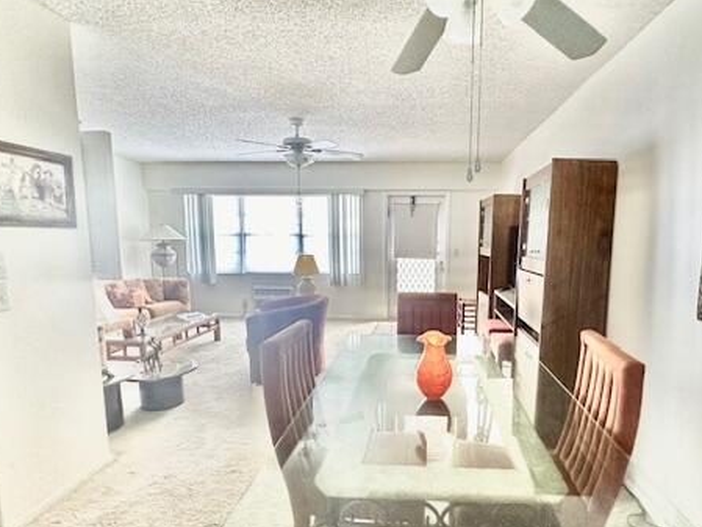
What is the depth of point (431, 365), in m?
1.84
